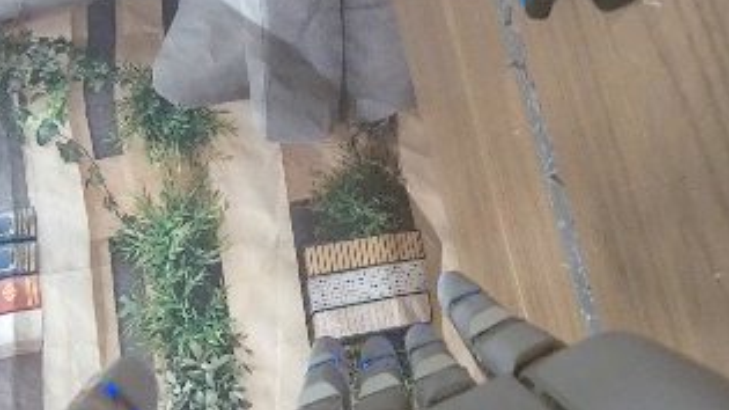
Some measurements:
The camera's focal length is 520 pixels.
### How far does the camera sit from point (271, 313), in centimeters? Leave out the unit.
50.2

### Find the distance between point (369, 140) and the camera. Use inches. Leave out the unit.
21.7

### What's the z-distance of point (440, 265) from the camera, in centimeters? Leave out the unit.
53.4

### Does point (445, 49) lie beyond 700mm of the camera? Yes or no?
No

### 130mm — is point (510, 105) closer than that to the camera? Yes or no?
No

